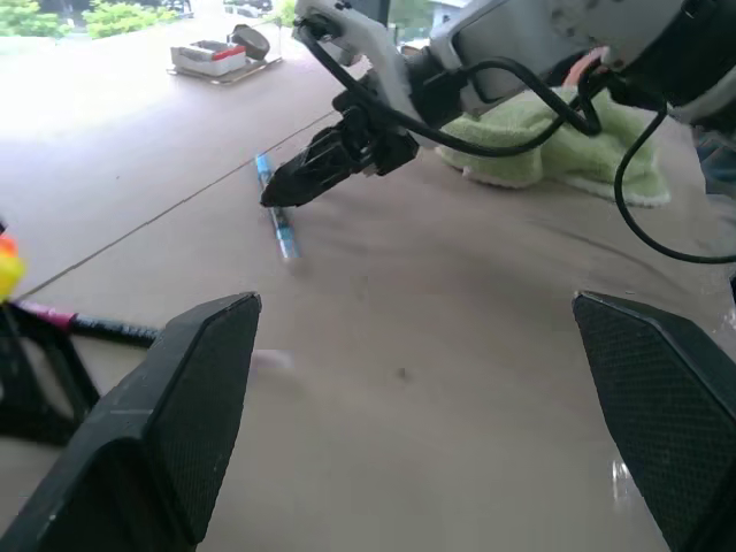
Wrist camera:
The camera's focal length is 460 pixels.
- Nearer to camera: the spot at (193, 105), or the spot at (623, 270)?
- the spot at (623, 270)
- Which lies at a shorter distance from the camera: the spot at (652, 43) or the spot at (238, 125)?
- the spot at (652, 43)
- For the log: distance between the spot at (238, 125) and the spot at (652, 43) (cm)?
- 31 centimeters
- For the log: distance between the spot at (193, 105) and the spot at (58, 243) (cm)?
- 23 centimeters
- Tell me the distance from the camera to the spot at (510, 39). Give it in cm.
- 24 centimeters
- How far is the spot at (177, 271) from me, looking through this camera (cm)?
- 25 centimeters
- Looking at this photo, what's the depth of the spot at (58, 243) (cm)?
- 25 centimeters
